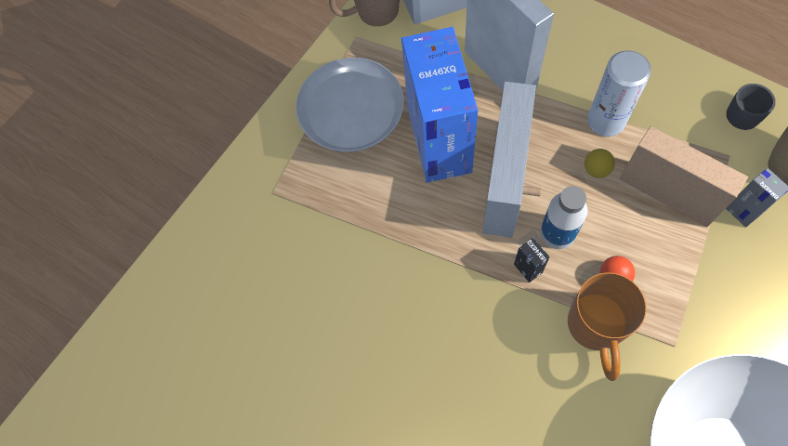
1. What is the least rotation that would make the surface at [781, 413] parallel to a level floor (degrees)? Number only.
56
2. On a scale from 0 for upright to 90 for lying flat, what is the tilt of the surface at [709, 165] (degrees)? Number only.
90
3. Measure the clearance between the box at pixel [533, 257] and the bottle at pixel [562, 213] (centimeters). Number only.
2.9
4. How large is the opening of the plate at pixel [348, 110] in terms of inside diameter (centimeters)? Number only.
15.3
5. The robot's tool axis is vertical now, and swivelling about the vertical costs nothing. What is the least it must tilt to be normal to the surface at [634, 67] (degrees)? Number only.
0
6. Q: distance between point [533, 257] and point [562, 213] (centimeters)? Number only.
6.4
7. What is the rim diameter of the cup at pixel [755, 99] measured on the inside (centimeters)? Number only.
4.5
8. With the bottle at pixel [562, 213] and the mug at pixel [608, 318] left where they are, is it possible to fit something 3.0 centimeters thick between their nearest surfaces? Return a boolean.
true
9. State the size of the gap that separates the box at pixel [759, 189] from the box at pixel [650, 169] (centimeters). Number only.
1.0
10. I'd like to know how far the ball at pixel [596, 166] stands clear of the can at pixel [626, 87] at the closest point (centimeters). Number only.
3.2
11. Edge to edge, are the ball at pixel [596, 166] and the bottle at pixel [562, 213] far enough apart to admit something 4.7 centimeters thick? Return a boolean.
true
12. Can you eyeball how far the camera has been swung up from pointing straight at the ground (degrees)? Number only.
22
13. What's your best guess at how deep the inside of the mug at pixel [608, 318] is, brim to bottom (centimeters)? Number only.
8.1
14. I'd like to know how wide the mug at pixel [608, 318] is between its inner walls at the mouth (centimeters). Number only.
7.5
